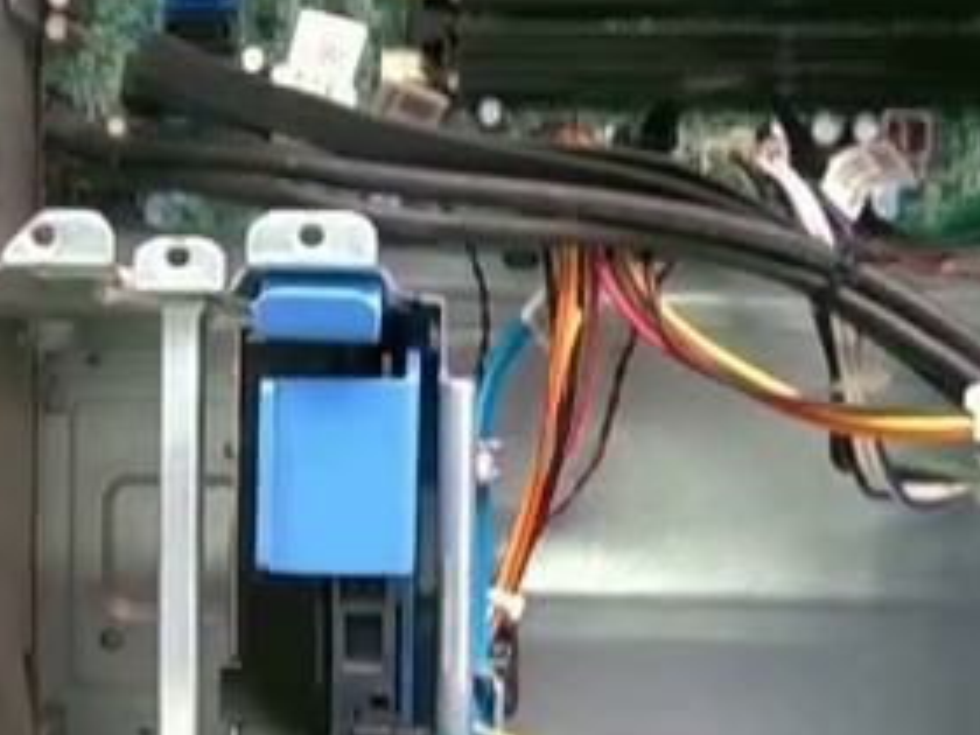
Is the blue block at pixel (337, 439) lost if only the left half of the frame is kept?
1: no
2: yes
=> 1
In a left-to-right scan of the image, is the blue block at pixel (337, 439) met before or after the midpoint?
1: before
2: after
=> 1
